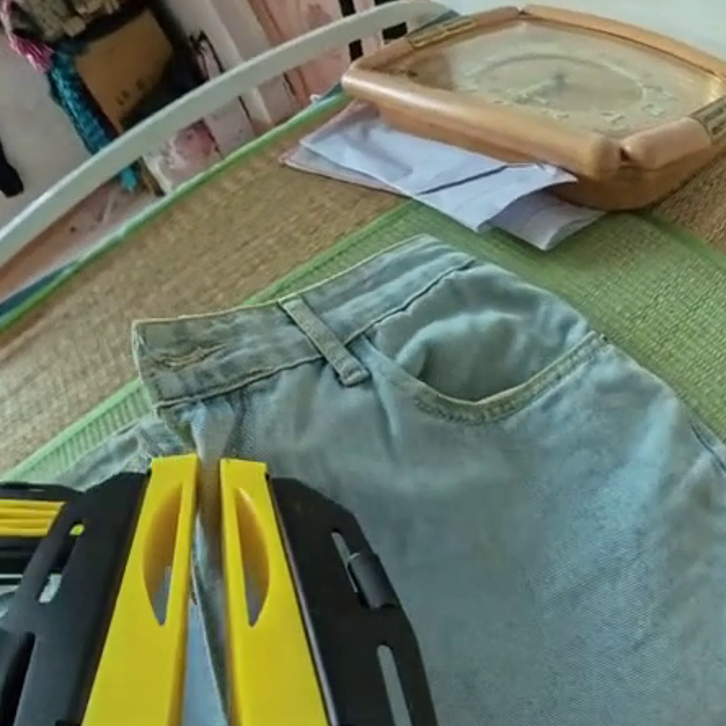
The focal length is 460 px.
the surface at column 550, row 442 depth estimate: 27.5 cm
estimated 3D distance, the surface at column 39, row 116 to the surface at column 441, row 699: 314.9 cm
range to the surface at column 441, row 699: 20.0 cm
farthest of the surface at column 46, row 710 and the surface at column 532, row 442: the surface at column 532, row 442
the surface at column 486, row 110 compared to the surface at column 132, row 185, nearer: the surface at column 486, row 110
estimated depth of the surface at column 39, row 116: 211.5 cm
